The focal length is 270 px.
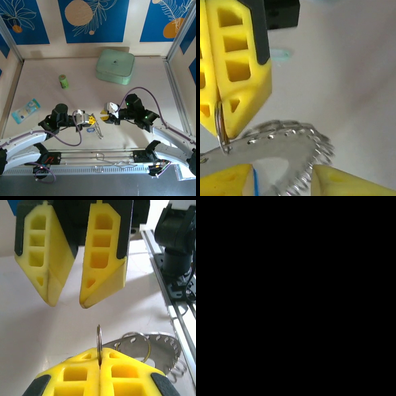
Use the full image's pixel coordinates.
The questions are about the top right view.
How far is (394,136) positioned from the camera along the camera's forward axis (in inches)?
13.35

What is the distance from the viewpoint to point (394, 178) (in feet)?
1.002

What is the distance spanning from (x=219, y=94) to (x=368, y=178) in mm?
236

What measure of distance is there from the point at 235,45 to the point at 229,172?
0.187 ft

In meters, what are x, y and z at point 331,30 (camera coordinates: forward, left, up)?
(0.450, -0.057, 0.115)

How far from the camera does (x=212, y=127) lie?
11.4 centimetres

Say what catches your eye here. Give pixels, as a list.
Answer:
- keyring (289,147)

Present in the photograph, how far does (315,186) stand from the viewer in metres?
0.085

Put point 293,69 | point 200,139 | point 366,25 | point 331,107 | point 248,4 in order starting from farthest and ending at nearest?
point 366,25, point 293,69, point 331,107, point 200,139, point 248,4

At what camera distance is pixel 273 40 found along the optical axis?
0.413m

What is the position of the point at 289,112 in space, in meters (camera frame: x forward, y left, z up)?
(0.337, 0.012, -0.018)

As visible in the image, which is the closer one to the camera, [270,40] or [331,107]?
[331,107]

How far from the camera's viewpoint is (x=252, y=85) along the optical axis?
0.374 feet

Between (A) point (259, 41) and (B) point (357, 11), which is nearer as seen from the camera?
(A) point (259, 41)

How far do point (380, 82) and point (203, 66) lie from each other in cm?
32.6

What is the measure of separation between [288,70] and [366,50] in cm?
14.1

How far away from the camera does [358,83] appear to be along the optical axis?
38.5 cm

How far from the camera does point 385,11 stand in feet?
1.673
